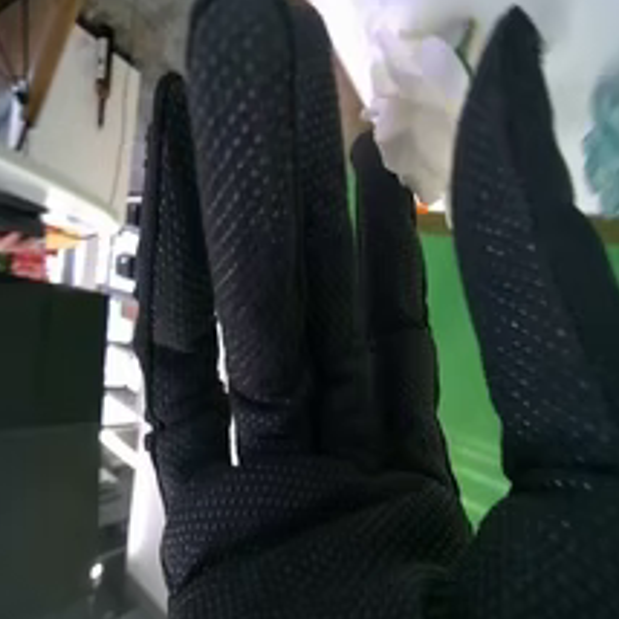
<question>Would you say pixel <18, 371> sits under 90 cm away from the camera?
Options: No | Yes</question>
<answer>Yes</answer>
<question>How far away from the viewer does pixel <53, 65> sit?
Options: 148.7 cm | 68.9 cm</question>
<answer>68.9 cm</answer>
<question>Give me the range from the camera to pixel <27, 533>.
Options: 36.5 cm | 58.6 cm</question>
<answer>58.6 cm</answer>
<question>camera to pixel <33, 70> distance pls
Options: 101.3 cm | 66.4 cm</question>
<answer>66.4 cm</answer>
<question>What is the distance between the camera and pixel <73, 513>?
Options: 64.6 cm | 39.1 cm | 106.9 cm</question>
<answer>64.6 cm</answer>
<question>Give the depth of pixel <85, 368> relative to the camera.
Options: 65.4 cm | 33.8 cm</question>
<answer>65.4 cm</answer>
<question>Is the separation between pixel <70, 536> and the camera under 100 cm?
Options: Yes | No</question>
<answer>Yes</answer>
